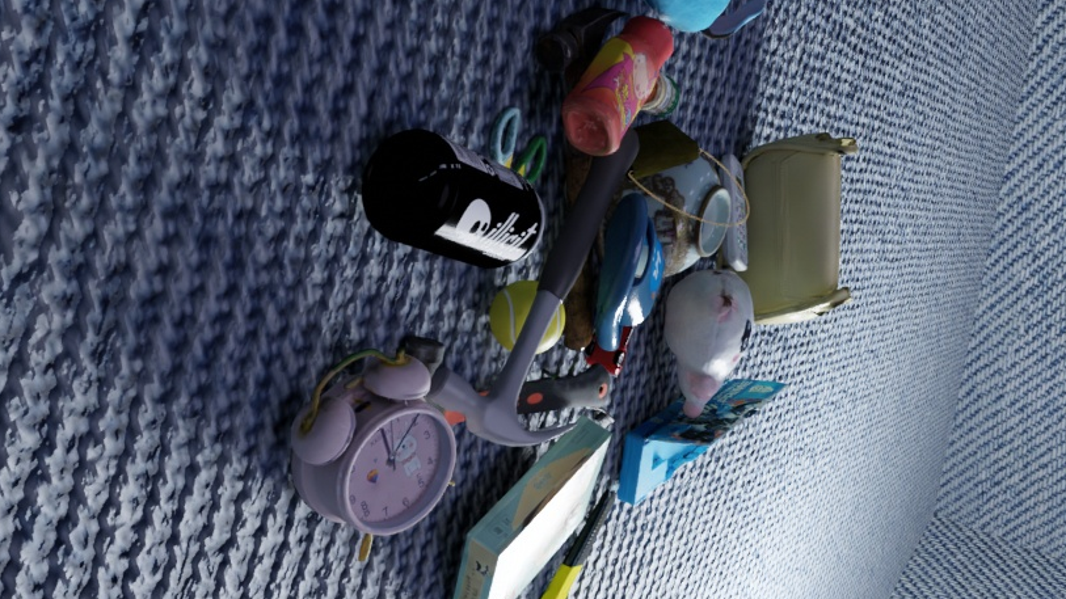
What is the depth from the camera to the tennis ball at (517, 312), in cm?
104.0
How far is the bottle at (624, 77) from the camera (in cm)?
101.4
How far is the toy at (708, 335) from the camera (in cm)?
139.1
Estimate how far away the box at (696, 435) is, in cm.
147.4
